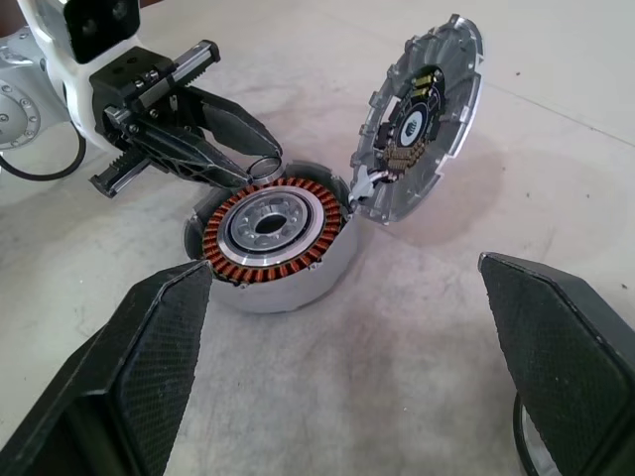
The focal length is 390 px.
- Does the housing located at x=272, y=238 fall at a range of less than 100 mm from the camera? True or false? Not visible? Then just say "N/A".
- false
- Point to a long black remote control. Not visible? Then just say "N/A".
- N/A
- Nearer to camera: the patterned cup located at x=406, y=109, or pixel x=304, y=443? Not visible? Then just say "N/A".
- N/A
